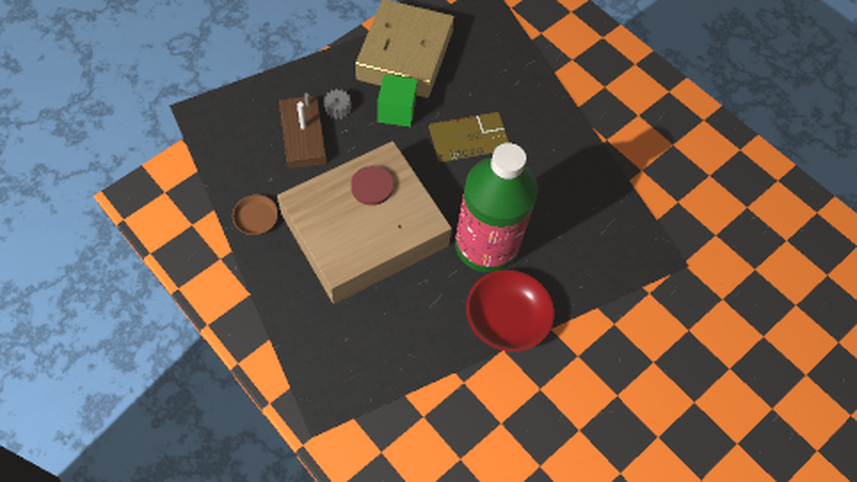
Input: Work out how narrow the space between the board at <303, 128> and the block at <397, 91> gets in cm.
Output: 6.7
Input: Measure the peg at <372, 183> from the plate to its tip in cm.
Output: 0.7
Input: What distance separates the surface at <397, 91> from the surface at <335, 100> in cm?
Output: 7.7
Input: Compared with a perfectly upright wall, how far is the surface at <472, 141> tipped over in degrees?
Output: 90
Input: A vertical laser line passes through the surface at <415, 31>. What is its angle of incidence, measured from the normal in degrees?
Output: 1
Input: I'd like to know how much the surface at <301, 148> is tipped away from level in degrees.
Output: 1
